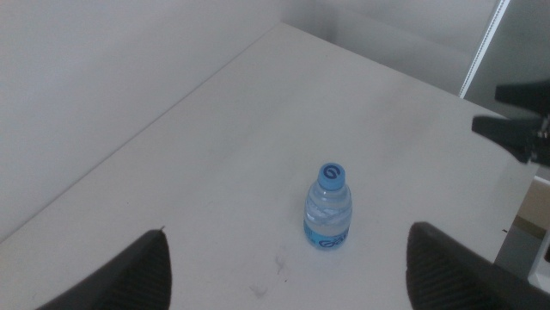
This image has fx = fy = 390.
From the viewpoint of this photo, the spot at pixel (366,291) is 53.8 cm away.
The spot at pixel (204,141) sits 71.4 cm from the camera.
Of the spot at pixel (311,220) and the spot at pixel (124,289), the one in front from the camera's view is the spot at pixel (124,289).
